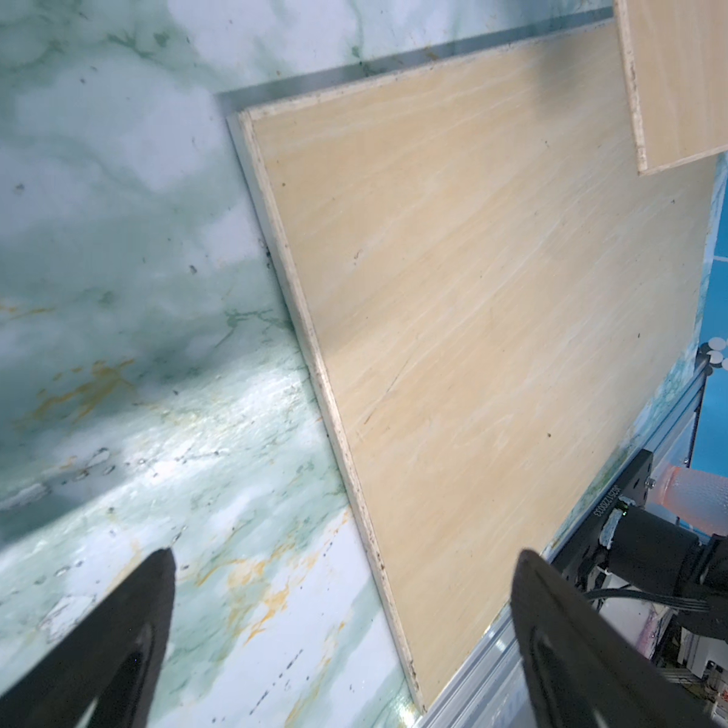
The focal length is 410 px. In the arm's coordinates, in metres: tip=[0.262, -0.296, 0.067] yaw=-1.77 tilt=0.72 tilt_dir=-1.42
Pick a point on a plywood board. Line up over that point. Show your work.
Plywood board: at (488, 266)
Spot straight below the gripper: (238, 479)
Offset right in the image ≈ 0.125 m
Offset up in the image ≈ 0.058 m
Image right, in the arm's axes = (cos(yaw), sin(yaw)) = (cos(-1.77), sin(-1.77)) = (-0.198, -0.980)
Image up, in the arm's axes = (-sin(yaw), cos(yaw)) = (0.980, -0.198)
Move = offset right × image right + offset up × image up = 0.125 × (-0.198, -0.980) + 0.058 × (0.980, -0.198) = (0.032, -0.134) m
Goal = tip + move = (0.262, -0.296) + (0.032, -0.134) = (0.294, -0.430) m
Distance to move = √(0.032² + (-0.134)²) = 0.138 m
Lined up to begin with (within 0.02 m)? 0.138 ≥ 0.02, so no
